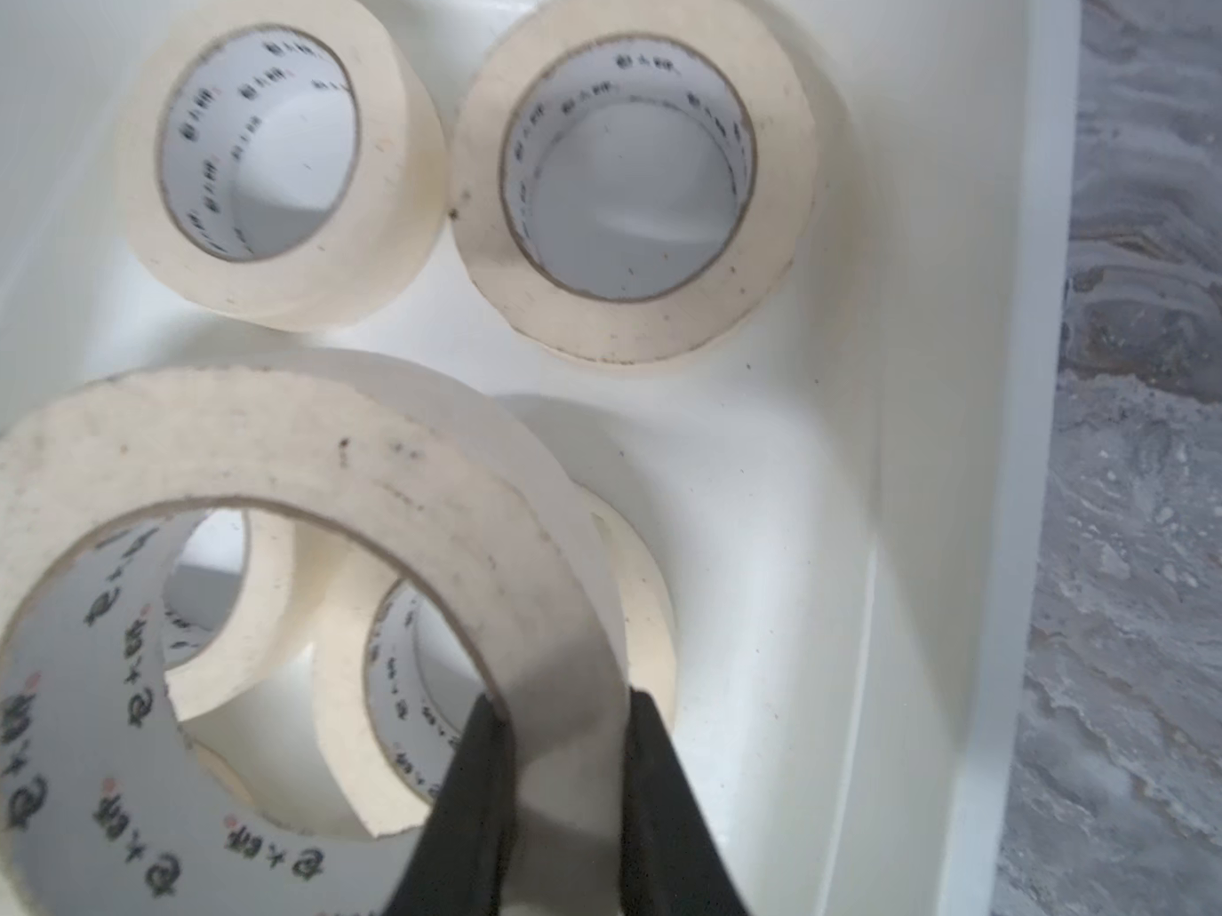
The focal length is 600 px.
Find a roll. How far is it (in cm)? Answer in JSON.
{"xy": [279, 131], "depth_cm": 25.1}
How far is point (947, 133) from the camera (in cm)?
15.4
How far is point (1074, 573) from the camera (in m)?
0.194
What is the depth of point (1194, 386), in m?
0.192
